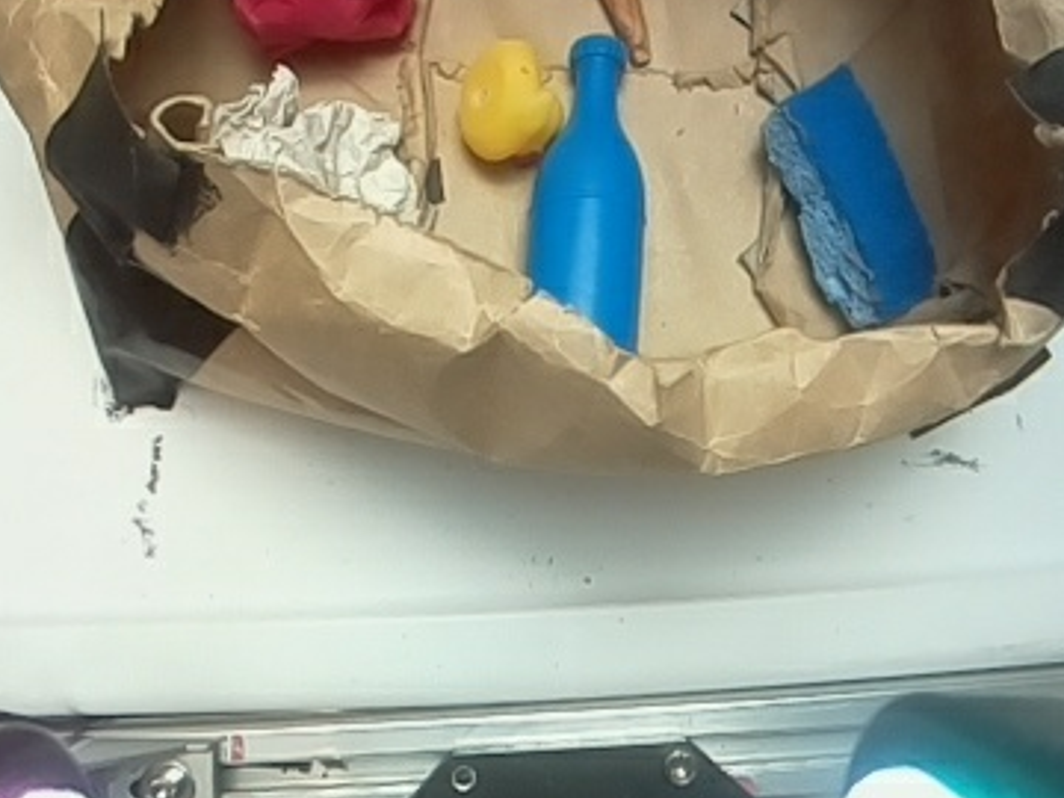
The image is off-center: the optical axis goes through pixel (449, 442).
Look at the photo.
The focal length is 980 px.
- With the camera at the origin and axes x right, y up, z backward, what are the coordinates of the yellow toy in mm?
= (16, 93, -276)
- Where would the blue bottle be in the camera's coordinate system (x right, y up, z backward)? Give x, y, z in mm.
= (40, 69, -271)
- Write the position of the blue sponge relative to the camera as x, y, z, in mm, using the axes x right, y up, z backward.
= (117, 49, -266)
